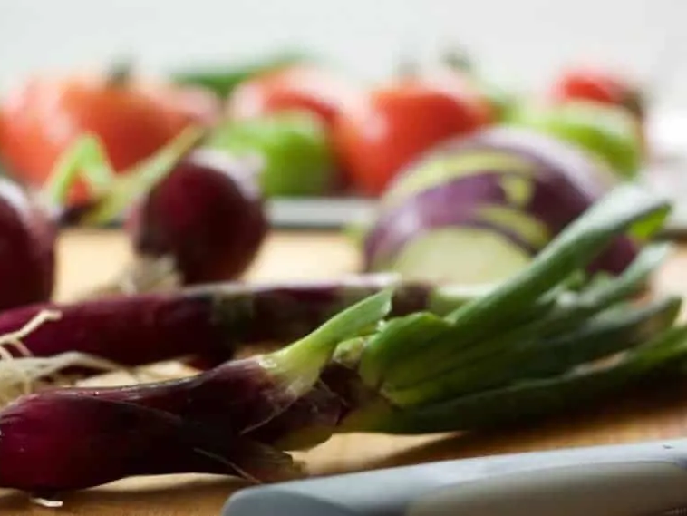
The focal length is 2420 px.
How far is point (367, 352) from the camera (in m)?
0.568
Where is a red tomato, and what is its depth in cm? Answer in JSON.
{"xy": [96, 115], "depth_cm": 92.9}
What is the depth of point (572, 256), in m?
0.617
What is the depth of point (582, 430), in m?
0.619
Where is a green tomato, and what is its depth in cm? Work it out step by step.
Position in the image: (591, 131)
Edges: (517, 110), (641, 150)
Size in the image = √((641 - 517)² + (150 - 110)²) = 130 px
Real size ≈ 4.8 cm
Distance = focal length · real size / size in the image = 2420 · 4.8 / 130 = 89.4 cm
